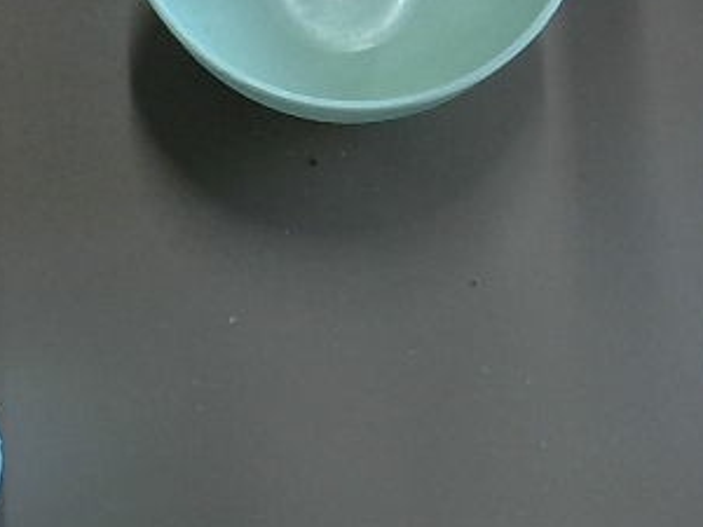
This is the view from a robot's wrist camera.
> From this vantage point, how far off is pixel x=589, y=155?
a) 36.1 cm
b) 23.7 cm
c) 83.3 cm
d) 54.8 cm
a) 36.1 cm
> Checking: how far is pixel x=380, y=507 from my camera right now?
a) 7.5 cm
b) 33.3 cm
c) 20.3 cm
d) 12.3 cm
b) 33.3 cm
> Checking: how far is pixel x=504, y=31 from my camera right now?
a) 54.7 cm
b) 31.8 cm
b) 31.8 cm
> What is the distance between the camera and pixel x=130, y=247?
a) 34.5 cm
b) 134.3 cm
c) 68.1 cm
a) 34.5 cm
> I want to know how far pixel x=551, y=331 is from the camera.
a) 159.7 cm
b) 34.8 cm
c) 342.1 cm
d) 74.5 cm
b) 34.8 cm
